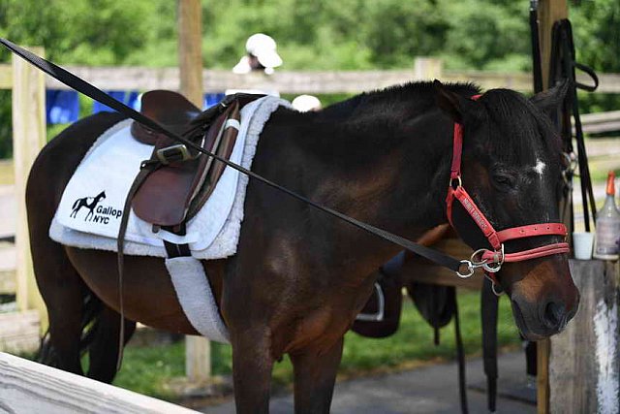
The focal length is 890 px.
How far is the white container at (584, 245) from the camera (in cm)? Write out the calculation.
Endpoints: (583, 231), (583, 259)
Actual size ≈ 12.2 cm
Apparent size = 259 − 231 = 28 px
Distance from the camera = focal length × actual size / apparent size = 890 × 12.2 / 28 = 387.8 cm
